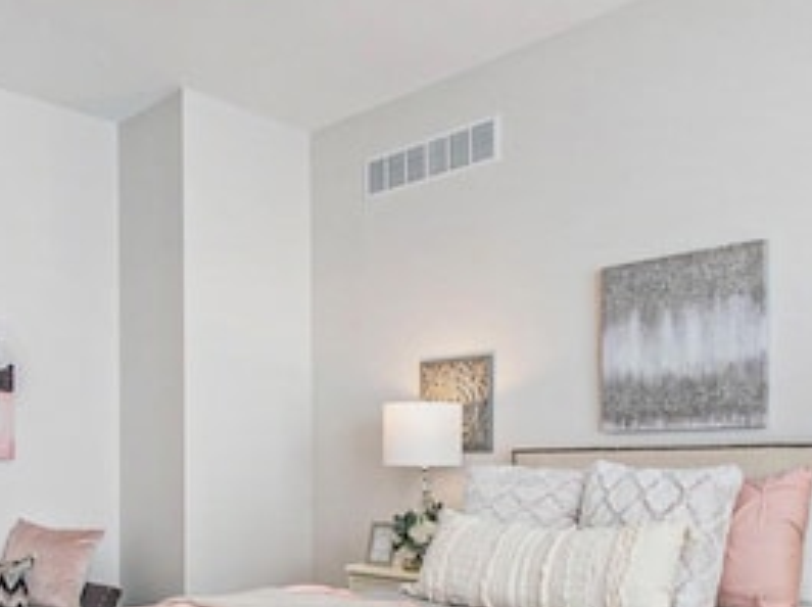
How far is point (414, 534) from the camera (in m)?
3.834
